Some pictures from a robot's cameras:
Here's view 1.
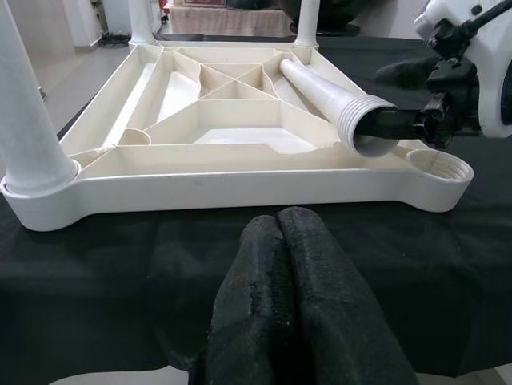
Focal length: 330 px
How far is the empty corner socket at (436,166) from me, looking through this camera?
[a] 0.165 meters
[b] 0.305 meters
b
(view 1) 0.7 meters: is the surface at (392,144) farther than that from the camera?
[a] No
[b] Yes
a
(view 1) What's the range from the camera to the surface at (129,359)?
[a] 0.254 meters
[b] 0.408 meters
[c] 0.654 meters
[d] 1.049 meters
a
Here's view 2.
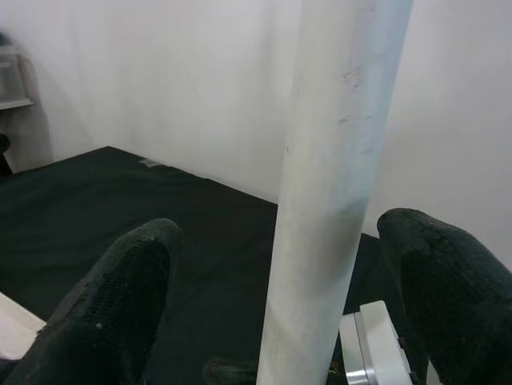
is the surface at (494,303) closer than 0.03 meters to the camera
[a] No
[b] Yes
a
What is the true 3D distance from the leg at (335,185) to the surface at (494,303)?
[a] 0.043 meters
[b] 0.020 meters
a
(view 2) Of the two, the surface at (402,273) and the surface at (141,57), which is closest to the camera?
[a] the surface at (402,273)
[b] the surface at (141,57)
a
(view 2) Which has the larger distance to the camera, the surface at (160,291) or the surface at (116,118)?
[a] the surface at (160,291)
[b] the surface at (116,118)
b
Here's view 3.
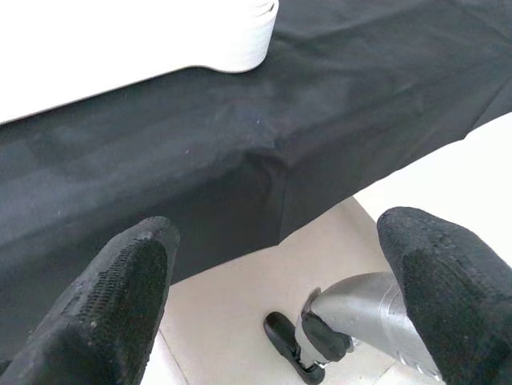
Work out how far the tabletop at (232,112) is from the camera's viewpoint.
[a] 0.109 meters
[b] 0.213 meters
b
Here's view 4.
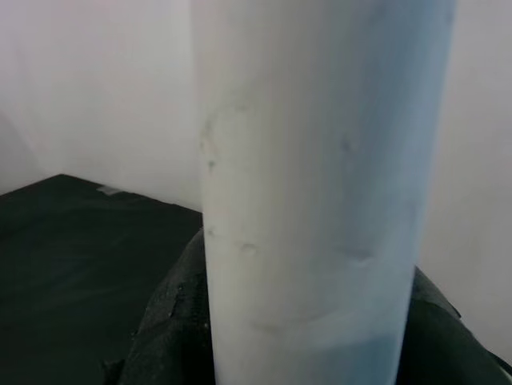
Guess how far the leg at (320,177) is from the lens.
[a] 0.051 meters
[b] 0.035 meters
a
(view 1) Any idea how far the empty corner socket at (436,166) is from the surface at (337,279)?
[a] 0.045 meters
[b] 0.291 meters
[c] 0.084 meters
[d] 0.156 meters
b
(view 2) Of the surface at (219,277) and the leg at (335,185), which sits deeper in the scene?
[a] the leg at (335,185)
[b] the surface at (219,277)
b
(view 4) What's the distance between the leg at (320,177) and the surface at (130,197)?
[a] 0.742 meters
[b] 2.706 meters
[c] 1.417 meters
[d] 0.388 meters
a
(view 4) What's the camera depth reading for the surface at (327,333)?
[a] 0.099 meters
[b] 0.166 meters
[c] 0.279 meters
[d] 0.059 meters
d
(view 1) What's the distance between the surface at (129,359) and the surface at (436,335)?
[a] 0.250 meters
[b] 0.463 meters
a
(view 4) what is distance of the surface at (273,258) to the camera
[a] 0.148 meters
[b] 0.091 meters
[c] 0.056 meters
c
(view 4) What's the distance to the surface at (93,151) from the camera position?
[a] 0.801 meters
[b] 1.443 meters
a
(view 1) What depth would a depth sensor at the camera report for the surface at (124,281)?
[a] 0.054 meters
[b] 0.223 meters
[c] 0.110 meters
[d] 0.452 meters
b
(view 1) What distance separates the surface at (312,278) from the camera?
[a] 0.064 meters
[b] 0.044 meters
a
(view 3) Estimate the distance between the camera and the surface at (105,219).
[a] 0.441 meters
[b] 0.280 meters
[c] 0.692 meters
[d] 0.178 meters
d
